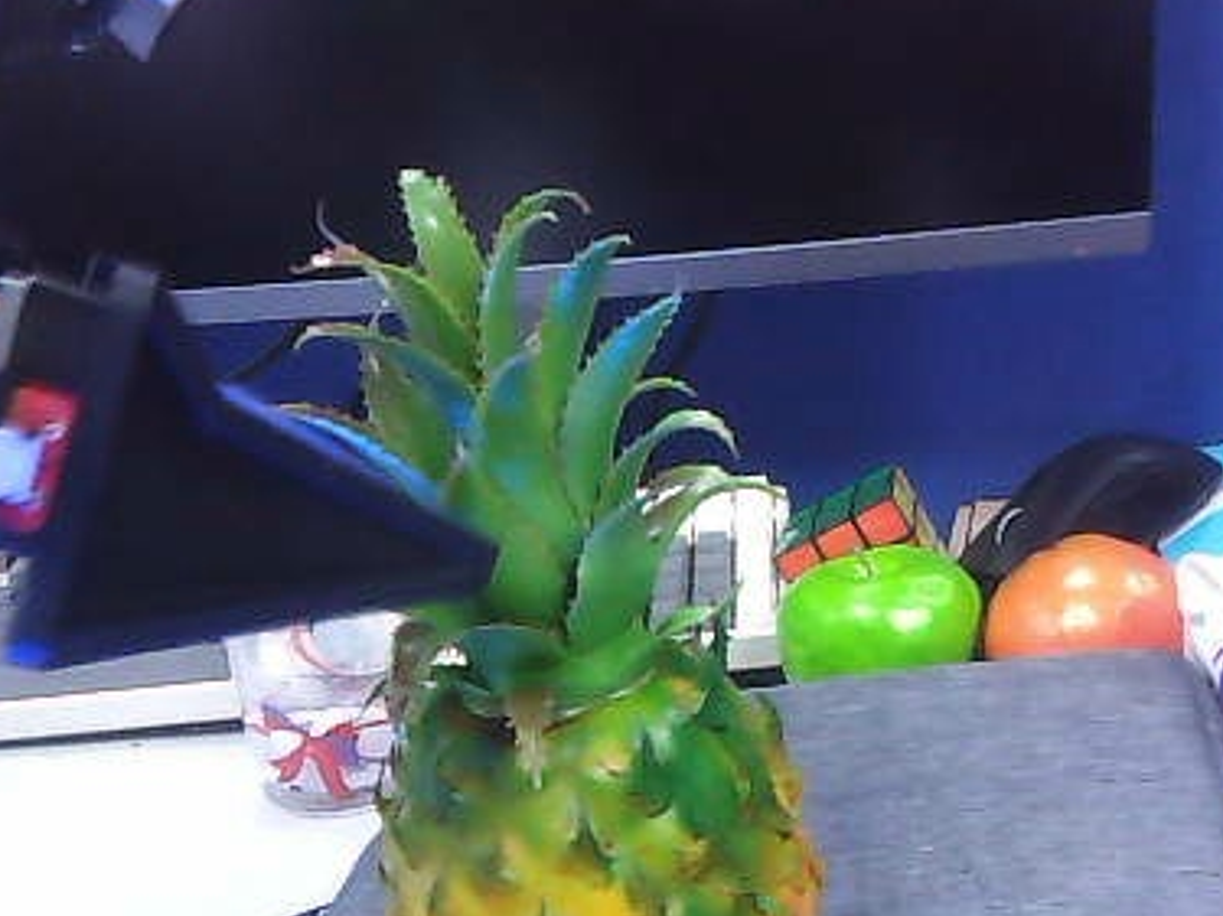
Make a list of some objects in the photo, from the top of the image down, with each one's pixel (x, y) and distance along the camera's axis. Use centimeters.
1. black computer mouse: [1126, 487], 59.4 cm
2. rubik's cube: [882, 506], 61.1 cm
3. green apple: [905, 604], 54.7 cm
4. glass cup: [317, 718], 55.4 cm

